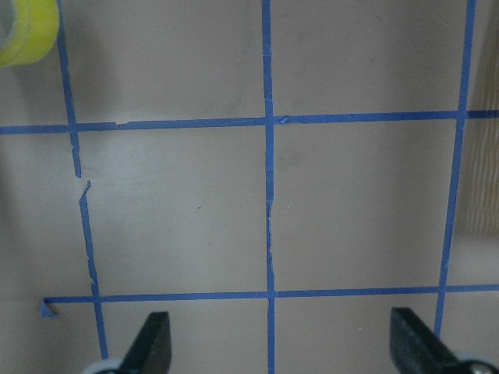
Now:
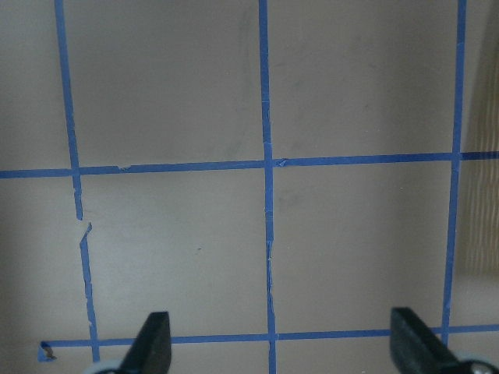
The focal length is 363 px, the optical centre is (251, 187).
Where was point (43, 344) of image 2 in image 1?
[45, 300]
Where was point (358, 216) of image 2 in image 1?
[359, 176]
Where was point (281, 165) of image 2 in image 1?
[283, 122]
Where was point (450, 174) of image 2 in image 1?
[454, 133]
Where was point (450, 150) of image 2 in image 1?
[455, 108]
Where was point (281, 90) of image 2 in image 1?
[283, 43]
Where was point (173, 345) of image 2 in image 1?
[174, 302]
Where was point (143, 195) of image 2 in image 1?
[142, 152]
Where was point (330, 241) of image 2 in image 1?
[331, 201]
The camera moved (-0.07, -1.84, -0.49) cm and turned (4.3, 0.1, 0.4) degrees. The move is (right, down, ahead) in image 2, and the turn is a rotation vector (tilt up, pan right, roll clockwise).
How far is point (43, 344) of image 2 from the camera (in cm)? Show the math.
Match in image 1: (45, 300)
Lens distortion: small
With the camera's turn undone = (45, 300) rotated by (-4.3, -0.1, -0.4) degrees = (39, 332)
Shift in y = 332 - 344 = -12 px
Pixels from centre = 332 - 187 = 145 px
Depth = (focal length × move down - pixels from centre × move ahead) / shift = (363 × (-1.84) - 145 × (-0.49)) / (-12) = (-667.92 - (-71.05)) / (-12) = -596.87 / (-12) = 49.7 cm
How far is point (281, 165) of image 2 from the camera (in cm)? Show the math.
Match in image 1: (283, 122)
Lens distortion: small
With the camera's turn undone = (283, 122) rotated by (-4.3, -0.1, -0.4) degrees = (282, 150)
Shift in y = 150 - 165 = -15 px
Pixels from centre = 150 - 187 = -37 px
Depth = (focal length × move down - pixels from centre × move ahead) / shift = (363 × (-1.84) - (-37) × (-0.49)) / (-15) = (-667.92 - 18.13) / (-15) = -686.05 / (-15) = 45.7 cm
